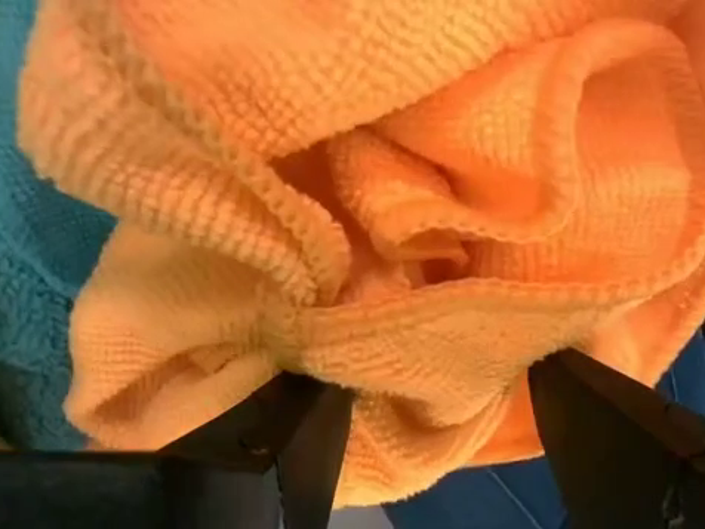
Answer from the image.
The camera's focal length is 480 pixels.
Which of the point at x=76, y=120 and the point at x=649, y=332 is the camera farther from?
point at x=649, y=332

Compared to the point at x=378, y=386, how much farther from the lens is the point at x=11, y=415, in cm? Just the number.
3

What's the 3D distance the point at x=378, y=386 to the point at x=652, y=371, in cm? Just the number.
6

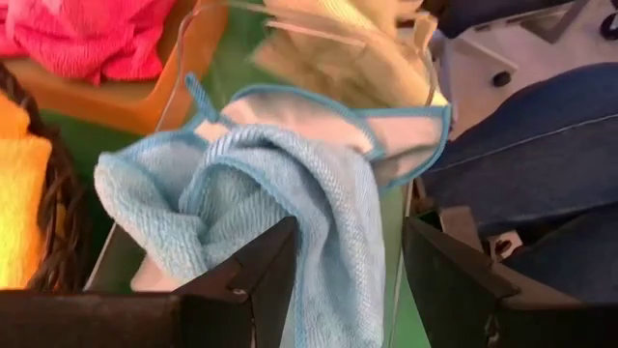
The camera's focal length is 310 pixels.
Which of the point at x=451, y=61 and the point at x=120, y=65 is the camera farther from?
point at x=451, y=61

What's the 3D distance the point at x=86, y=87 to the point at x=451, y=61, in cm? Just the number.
140

